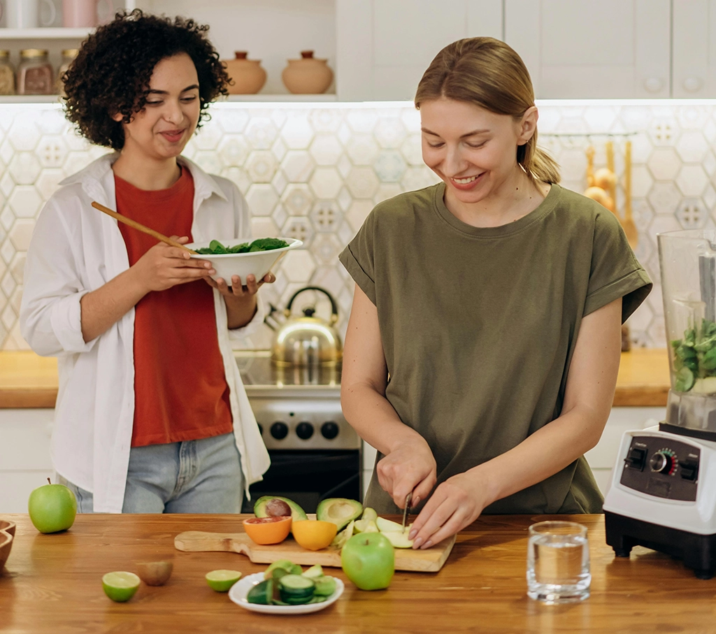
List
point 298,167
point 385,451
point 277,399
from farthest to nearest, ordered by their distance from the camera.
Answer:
point 298,167 > point 277,399 > point 385,451

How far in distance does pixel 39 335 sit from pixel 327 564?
3.50 ft

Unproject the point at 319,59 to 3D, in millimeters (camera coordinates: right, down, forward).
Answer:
(-124, -835, 2855)

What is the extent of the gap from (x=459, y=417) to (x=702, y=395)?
1.27 ft

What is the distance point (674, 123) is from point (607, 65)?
52 cm

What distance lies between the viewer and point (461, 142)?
1.38m

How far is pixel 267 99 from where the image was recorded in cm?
283

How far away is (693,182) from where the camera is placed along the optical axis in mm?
3092

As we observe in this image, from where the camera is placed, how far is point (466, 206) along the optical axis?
1542mm

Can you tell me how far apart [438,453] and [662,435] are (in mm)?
385

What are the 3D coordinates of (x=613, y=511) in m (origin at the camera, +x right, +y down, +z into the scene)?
(0.36, 0.28, 1.26)

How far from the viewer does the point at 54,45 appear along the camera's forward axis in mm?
2939

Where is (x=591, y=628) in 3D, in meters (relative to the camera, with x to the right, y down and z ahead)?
(0.27, 0.36, 1.02)

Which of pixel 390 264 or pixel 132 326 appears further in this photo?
pixel 132 326

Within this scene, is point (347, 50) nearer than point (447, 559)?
No

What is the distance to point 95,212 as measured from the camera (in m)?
2.04

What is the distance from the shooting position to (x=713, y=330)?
1219 millimetres

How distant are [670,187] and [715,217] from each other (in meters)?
0.19

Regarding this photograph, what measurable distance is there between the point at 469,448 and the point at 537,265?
0.32 metres

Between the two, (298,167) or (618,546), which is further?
(298,167)

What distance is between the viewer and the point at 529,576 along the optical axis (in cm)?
112

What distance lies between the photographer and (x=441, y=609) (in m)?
1.08

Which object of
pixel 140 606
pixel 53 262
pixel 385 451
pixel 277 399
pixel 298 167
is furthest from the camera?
pixel 298 167
